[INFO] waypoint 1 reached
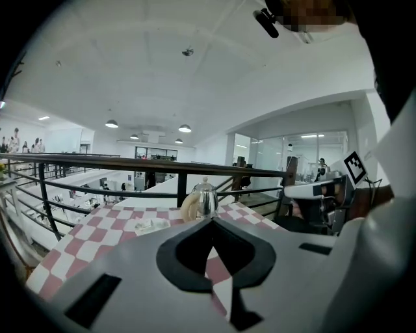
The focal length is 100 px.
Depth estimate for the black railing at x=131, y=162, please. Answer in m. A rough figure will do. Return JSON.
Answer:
{"estimate_m": 0.5}
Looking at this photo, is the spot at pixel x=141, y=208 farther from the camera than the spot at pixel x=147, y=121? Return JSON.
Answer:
{"estimate": false}
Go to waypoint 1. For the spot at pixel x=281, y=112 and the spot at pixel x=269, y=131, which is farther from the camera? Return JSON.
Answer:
{"estimate": "spot at pixel x=269, y=131"}
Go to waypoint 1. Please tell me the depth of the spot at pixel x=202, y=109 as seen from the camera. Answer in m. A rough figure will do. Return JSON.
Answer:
{"estimate_m": 3.8}
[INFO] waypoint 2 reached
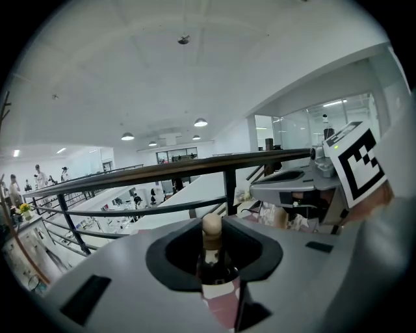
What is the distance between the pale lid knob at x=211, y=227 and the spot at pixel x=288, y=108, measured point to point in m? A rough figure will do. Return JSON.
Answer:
{"estimate_m": 4.4}
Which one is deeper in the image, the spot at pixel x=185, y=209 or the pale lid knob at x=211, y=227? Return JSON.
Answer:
{"estimate": "spot at pixel x=185, y=209"}
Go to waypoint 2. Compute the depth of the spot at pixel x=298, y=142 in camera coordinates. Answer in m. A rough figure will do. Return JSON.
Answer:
{"estimate_m": 2.9}
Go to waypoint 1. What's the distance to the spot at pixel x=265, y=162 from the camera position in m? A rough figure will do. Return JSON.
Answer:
{"estimate_m": 3.9}
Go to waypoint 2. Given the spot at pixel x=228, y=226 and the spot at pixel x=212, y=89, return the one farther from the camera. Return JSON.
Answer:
{"estimate": "spot at pixel x=212, y=89"}
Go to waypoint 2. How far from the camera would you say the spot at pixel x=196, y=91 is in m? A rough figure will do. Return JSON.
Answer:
{"estimate_m": 3.0}
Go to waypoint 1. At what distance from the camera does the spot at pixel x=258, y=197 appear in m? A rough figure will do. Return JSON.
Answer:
{"estimate_m": 3.2}
